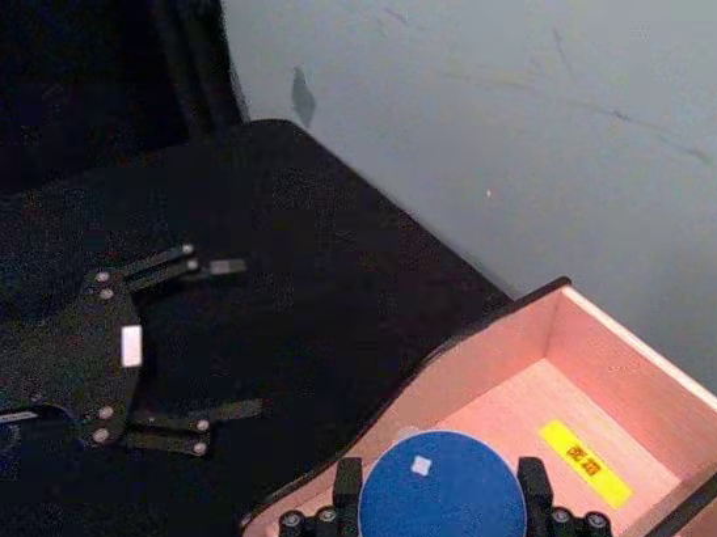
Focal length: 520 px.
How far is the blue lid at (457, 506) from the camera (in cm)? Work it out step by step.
Actual span ≈ 4.8 cm
Endpoints: (360, 511), (523, 504)
Apparent span = sqrt((523 - 360)^2 + (511 - 504)^2) = 163 px
Distance = focal length * actual span / apparent span = 520 * 4.8 / 163 = 15.3 cm
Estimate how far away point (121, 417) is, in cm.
22.8
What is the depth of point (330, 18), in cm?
49.9
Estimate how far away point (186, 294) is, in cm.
46.0
